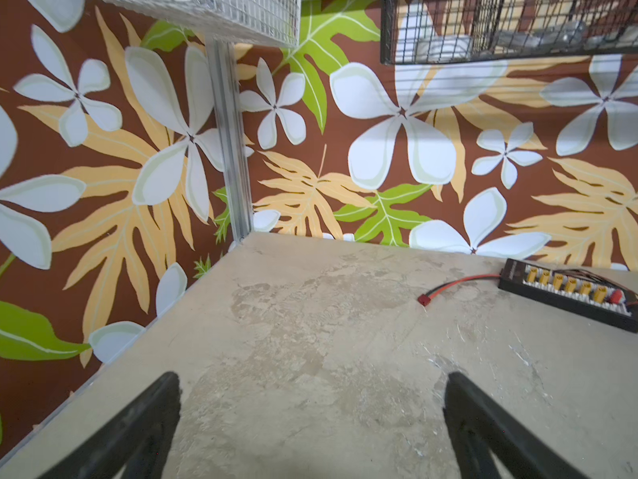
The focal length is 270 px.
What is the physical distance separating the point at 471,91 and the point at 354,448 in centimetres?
47.0

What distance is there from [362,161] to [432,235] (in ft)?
0.625

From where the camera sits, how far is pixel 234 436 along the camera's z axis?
225mm

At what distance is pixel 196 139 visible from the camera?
0.456 meters

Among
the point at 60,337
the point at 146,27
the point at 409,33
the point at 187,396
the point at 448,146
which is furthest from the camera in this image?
the point at 448,146

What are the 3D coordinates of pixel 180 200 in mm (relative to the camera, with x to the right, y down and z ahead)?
(-227, -59, 431)

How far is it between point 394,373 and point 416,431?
0.053 meters

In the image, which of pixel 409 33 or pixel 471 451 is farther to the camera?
pixel 409 33

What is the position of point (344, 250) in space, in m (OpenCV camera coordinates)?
(0.047, 0.018, 0.499)

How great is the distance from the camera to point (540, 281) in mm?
382

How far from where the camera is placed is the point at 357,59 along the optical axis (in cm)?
43.7

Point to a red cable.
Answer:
(477, 278)

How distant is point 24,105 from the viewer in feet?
0.762

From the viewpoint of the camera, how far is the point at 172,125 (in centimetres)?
39.9

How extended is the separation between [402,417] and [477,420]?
18.9 cm

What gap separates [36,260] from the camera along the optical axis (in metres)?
0.253

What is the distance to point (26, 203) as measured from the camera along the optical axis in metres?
0.240

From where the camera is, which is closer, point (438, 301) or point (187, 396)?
point (187, 396)
